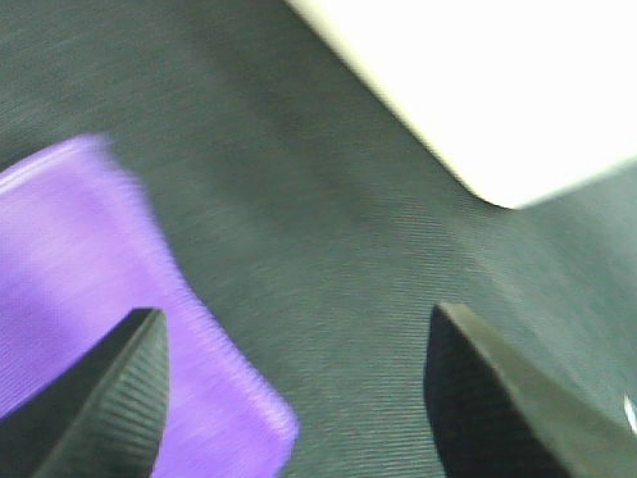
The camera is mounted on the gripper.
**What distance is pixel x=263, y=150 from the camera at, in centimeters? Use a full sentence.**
Relative to the camera, pixel x=263, y=150 sits at a depth of 30.9 cm.

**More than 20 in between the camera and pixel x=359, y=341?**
no

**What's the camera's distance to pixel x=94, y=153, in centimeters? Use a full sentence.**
Seen from the camera, pixel x=94, y=153 lies at a depth of 25.8 cm.

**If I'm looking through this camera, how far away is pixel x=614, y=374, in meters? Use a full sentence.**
The estimated depth of pixel x=614, y=374 from the camera is 0.379 m.

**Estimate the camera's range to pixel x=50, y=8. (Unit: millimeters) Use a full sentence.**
Seen from the camera, pixel x=50, y=8 lies at a depth of 275 mm.

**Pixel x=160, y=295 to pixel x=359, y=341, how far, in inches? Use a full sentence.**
The estimated distance from pixel x=359, y=341 to pixel x=160, y=295 is 3.8 in.

